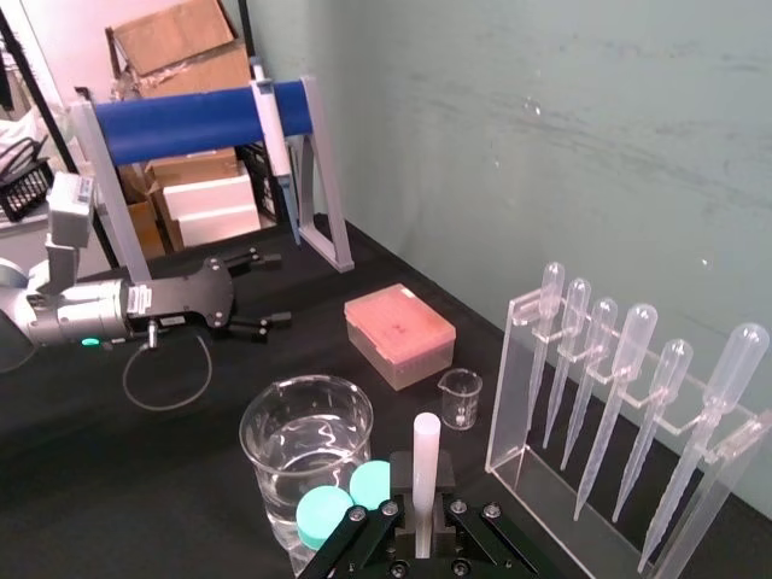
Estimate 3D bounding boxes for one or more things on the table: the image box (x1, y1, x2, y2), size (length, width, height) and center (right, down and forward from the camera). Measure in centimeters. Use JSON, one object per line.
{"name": "small glass beaker", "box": [438, 369, 482, 431], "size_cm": [4.0, 3.8, 4.7], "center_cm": [7.4, 11.2, 47.8]}

